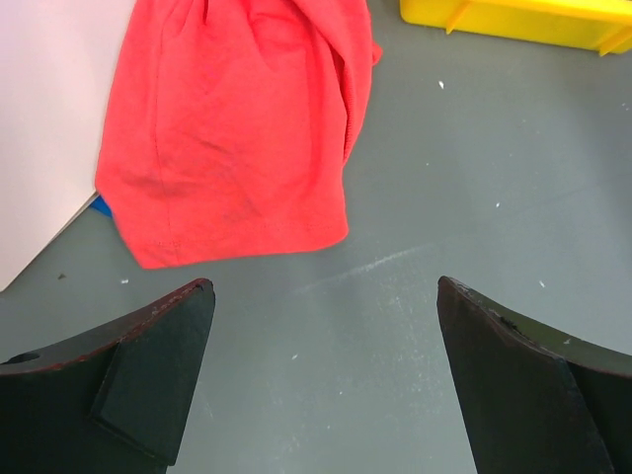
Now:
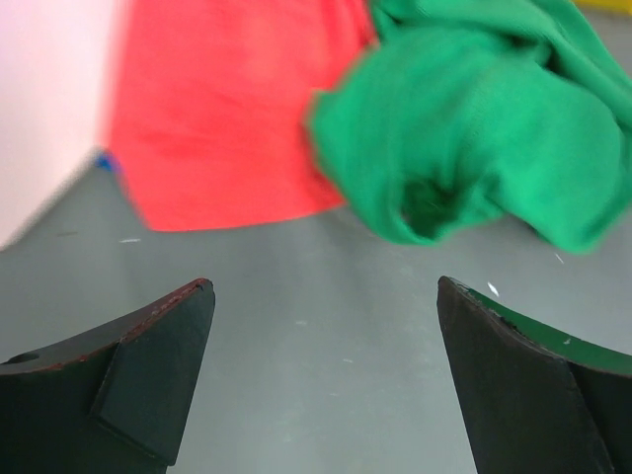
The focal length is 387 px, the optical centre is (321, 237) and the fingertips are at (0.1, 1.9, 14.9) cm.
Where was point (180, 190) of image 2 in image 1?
[170, 231]
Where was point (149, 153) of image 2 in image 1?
[138, 196]
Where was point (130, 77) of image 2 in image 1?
[115, 124]
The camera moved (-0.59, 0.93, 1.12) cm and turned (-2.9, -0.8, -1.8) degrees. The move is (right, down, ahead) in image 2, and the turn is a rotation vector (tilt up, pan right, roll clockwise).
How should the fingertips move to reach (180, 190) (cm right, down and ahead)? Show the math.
In image 1: (170, 231)
Lens distortion: small
With the camera's turn undone = (170, 231) rotated by (2.9, 0.8, 1.8) degrees = (176, 207)
Disparity in y = 207 - 190 = 17 px
Pixels from centre = 207 - 237 = -30 px
Depth = (focal length * move down - pixels from centre * move ahead) / disparity = (387 * 0.93 - (-30) * 1.12) / 17 = (359.91 - (-33.6)) / 17 = 393.51 / 17 = 23.1 cm
Right of the camera = (x - centre x) * depth / focal length = (180 - 321) * 23.1 / 387 = -8.4 cm
Down from the camera = (y - centre y) * depth / focal length = (190 - 237) * 23.1 / 387 = -2.8 cm
Offset = (right, down, depth) - fingertips = (-8.4, -2.8, 23.1) - (0.1, 1.9, 14.9) = (-8.5, -4.7, 8.2) cm
If I closed now, would that point be between the fingertips? no
